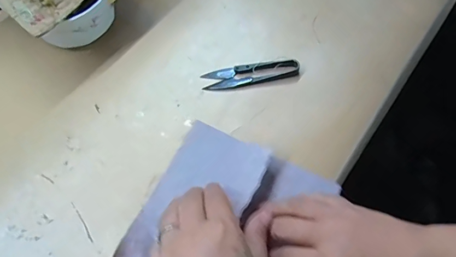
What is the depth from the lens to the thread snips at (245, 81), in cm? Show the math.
Edge pixels: (202, 88), (299, 67)
Physical size parallel to the image plane: about 10.1 cm
Size in the image = sqrt((299 - 202)^2 + (88 - 67)^2) = 99 px
Focal length: about 380 px
Depth = focal length * physical size / size in the image = 380 * 10.1 / 99 = 38.8 cm
